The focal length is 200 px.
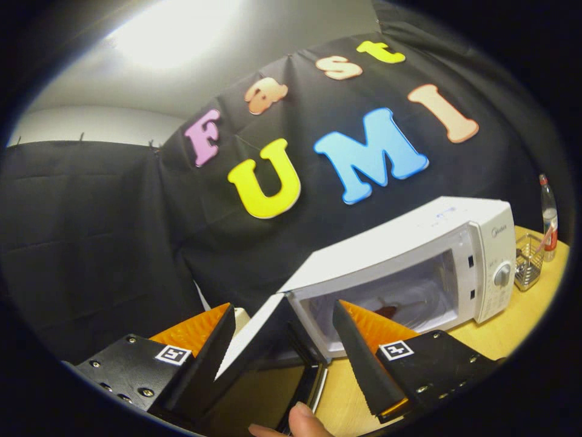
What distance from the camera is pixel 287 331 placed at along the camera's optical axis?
9.48 inches

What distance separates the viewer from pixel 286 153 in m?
0.75

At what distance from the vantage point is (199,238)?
88.1cm

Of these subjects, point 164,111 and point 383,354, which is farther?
point 164,111

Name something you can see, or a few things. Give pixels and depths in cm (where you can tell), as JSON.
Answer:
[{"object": "red label", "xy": [551, 239]}, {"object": "wooden table", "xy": [521, 321]}, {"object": "wire basket", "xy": [530, 262]}, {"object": "white microwave", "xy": [436, 243], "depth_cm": 21.1}]

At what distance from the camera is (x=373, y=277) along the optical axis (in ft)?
0.82

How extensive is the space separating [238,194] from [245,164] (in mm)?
154

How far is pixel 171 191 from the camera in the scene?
0.94m

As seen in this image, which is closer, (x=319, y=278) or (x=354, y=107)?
(x=319, y=278)

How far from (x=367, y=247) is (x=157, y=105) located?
2.77 metres

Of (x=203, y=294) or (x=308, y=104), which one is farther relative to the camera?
(x=203, y=294)

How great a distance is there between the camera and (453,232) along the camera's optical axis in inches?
7.83

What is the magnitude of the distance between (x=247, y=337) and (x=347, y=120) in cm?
78.5

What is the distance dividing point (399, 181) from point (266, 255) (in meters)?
0.59

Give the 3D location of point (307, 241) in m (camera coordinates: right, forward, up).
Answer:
(0.061, 0.720, -0.097)

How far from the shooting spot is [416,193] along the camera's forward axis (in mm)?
559

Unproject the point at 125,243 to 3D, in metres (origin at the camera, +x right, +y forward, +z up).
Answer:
(-0.761, 0.677, -0.120)

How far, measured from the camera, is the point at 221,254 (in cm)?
84.4
